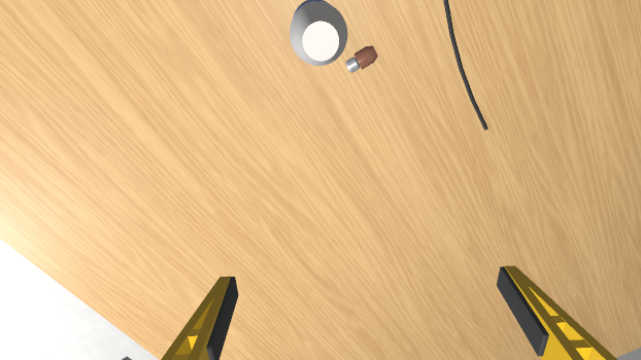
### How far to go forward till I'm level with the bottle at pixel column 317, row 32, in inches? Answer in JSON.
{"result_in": 9.8}

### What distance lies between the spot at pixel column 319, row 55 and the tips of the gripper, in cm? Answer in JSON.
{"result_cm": 25.5}

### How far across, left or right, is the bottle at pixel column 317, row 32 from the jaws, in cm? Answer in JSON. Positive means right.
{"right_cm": -2.1}

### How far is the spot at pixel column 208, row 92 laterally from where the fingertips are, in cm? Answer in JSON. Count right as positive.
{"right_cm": -16.2}

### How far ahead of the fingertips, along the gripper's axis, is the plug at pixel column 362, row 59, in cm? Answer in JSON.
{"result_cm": 39.9}

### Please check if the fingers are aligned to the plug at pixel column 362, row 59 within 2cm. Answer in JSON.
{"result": false}

